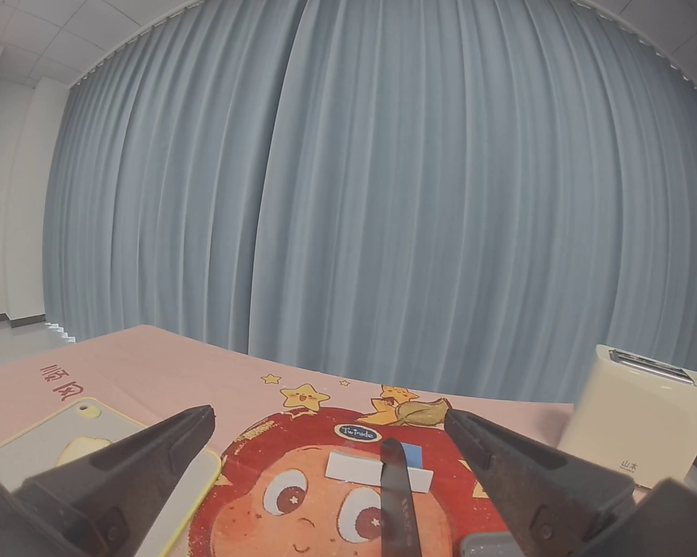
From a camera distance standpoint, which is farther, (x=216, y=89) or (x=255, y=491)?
(x=216, y=89)

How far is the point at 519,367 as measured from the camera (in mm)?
884

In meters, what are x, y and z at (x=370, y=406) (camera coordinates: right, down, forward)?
(0.039, 0.213, 0.381)

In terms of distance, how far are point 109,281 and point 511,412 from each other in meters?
2.120

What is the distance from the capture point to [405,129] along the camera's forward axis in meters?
0.887

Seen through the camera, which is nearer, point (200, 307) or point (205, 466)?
point (205, 466)

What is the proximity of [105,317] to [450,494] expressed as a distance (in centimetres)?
218.4

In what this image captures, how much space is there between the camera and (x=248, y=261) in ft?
3.331

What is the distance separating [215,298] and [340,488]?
1.071m

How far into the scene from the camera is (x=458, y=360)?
91.2 centimetres

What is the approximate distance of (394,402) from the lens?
399 mm

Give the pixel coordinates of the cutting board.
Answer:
[48,432]

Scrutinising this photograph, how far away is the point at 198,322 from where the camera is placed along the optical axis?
3.641 ft

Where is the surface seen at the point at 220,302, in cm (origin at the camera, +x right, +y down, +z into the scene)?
(-60.6, 11.1, 106.6)

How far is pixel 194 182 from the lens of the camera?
1.051 meters

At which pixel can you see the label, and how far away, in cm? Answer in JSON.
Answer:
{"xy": [355, 469], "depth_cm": 22.1}

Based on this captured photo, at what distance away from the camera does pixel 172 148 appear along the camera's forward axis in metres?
1.050

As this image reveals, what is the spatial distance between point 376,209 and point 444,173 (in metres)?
0.297

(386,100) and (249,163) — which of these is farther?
(249,163)
